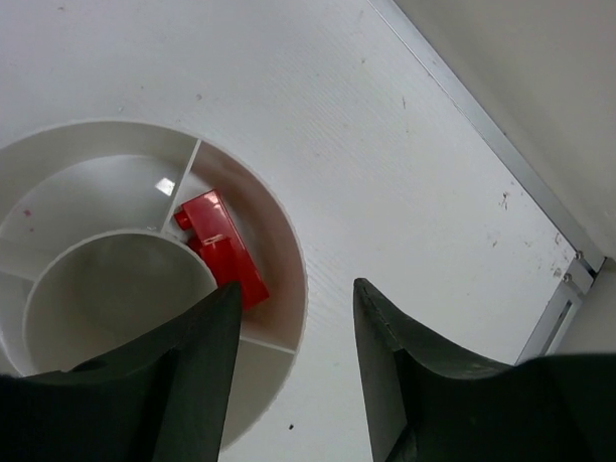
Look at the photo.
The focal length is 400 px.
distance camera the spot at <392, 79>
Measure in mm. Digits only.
311
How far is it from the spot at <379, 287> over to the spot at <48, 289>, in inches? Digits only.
9.0
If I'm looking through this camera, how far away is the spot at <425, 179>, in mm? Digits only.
324
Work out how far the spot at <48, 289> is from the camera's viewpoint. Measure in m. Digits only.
0.133
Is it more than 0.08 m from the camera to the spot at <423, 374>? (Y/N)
N
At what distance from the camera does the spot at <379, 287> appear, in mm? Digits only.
309
